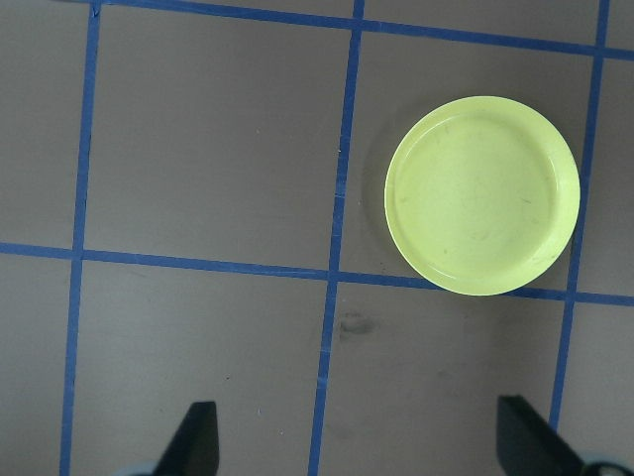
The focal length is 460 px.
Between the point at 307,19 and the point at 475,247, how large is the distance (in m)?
0.269

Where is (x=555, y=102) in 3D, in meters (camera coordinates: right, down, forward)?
(0.226, -0.130, 0.441)

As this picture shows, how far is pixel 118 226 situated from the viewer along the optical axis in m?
0.434

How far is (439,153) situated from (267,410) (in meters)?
0.301

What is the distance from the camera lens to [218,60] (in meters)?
0.427

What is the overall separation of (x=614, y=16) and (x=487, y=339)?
1.102 feet

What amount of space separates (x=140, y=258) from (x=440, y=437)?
345 mm

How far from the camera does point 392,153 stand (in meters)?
0.439

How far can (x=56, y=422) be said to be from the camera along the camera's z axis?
1.463 feet

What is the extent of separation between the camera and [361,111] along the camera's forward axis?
435mm

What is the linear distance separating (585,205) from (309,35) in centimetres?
31.5

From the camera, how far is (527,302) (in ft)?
1.491

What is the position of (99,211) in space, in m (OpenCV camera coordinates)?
(-0.209, -0.024, 0.433)

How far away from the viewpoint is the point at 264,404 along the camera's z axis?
45.2 centimetres

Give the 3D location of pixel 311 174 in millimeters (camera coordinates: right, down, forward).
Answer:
(-9, -61, 438)

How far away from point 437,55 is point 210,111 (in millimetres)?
221

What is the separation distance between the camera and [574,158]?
44.6cm

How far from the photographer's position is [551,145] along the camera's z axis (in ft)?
1.415
